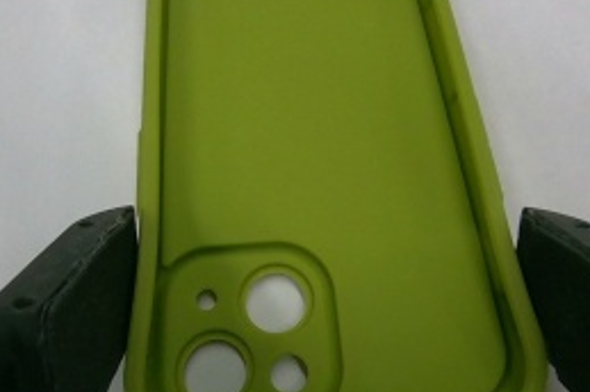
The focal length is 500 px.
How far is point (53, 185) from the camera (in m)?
0.124
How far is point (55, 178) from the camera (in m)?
0.125
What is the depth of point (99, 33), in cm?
14.4
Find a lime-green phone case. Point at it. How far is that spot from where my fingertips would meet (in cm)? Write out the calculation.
Where the fingertips would meet: at (320, 233), depth ≈ 11.2 cm
Lime-green phone case: at (317, 176), depth ≈ 10.0 cm
Forward = object depth - fingertip depth = 10.0 - 11.2 = -1.2 cm
Right of the fingertips ≈ -0.1 cm
Down from the fingertips ≈ -1.2 cm
Total distance = √(forward² + right² + down²) = √((-1.2)² + (-0.1)² + (-1.2)²) = 1.7 cm
